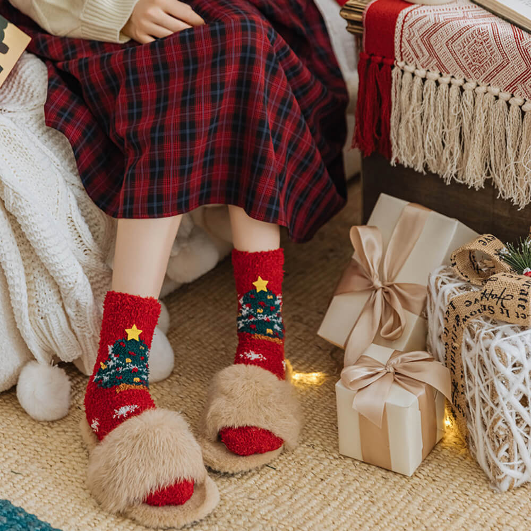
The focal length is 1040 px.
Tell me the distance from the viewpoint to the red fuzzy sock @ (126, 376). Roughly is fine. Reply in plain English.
The distance between the camera and the red fuzzy sock @ (126, 376) comes out to 1.3 meters.
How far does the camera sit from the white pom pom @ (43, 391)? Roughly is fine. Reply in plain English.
In this image, the depth of the white pom pom @ (43, 391) is roughly 1.4 meters.
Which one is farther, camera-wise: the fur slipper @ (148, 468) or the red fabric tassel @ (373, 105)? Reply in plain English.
Ranking the fur slipper @ (148, 468) and the red fabric tassel @ (373, 105) by depth, the farther comes out as the red fabric tassel.
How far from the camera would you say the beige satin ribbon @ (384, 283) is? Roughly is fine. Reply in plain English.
The camera sees the beige satin ribbon @ (384, 283) at a depth of 1.4 meters.
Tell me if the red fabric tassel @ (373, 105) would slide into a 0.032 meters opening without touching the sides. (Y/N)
N.
